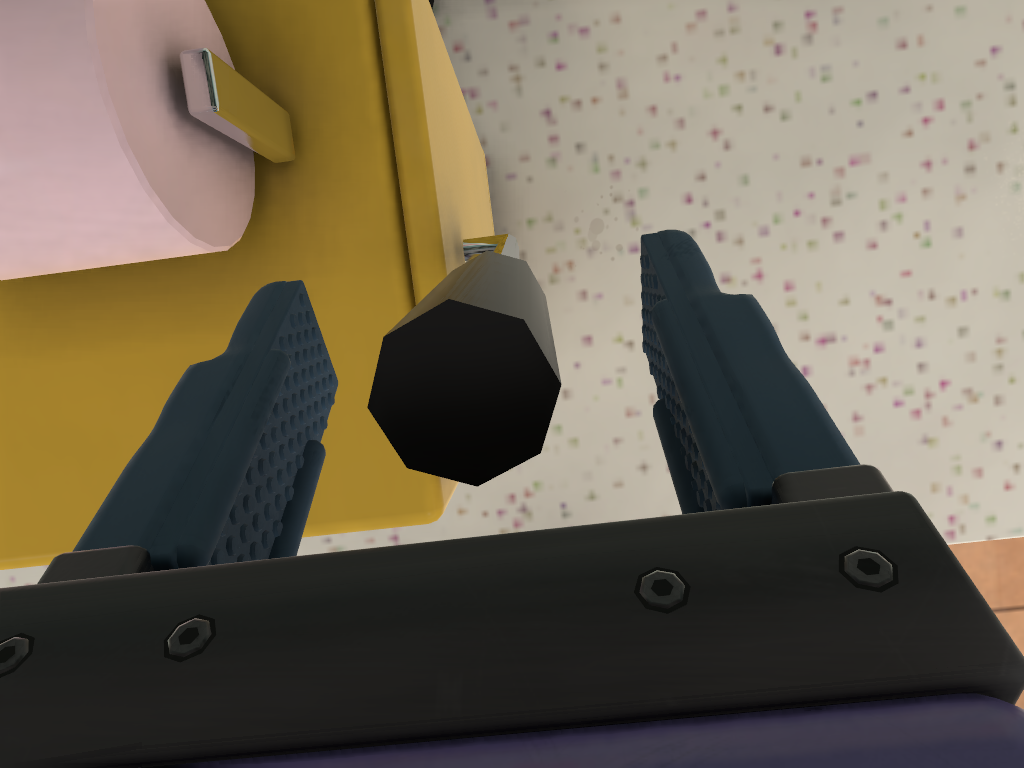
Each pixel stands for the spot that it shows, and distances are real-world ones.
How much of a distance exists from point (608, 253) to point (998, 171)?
1.260 ft

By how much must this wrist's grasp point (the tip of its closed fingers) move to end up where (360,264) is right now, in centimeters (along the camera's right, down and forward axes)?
(-5.6, -3.4, 13.4)

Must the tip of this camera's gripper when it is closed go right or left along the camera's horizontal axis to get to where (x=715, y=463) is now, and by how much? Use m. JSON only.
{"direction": "right", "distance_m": 0.033}

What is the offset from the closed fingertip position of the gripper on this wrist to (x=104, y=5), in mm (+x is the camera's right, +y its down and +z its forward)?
(-103, -87, 34)

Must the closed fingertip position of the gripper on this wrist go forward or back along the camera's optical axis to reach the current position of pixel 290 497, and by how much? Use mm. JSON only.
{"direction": "back", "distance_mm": 29}

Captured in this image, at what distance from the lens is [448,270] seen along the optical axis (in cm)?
29.5

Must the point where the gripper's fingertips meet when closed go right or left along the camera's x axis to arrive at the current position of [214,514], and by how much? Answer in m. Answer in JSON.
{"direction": "left", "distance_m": 0.033}

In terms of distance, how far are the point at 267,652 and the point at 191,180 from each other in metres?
0.203

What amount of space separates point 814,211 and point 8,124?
2.188 feet

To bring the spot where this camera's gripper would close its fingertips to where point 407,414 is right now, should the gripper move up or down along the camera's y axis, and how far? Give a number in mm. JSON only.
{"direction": "down", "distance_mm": 20}

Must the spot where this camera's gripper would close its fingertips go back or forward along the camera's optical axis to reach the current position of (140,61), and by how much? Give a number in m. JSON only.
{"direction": "forward", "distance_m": 0.049}

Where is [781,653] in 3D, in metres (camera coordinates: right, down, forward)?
(0.021, 0.021, 0.055)

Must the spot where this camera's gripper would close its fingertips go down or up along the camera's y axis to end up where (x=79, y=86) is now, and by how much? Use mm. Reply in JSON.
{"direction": "up", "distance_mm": 63}

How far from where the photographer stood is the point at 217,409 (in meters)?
0.110

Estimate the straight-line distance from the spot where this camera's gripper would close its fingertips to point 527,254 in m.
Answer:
0.558

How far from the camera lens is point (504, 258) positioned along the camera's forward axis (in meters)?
0.174

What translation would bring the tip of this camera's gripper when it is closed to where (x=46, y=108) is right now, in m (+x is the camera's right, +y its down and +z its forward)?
(-0.117, -0.058, 0.031)

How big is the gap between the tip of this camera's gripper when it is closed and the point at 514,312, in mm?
54

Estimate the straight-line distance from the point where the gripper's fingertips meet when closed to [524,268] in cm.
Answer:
1.9

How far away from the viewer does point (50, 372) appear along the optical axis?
297mm
